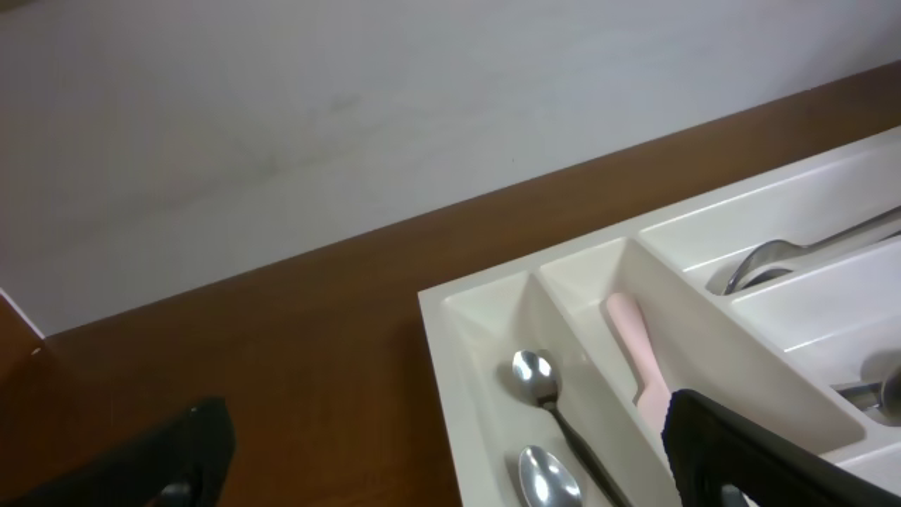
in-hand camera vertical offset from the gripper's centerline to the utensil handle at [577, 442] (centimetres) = down: 14.8
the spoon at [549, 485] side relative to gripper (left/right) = right
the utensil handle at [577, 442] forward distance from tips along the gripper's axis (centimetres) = 12.4
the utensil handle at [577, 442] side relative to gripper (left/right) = right
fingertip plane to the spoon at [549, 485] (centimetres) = 8.9
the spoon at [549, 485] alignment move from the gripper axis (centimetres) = right: 5.1, then down: 14.0
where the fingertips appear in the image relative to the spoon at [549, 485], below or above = above
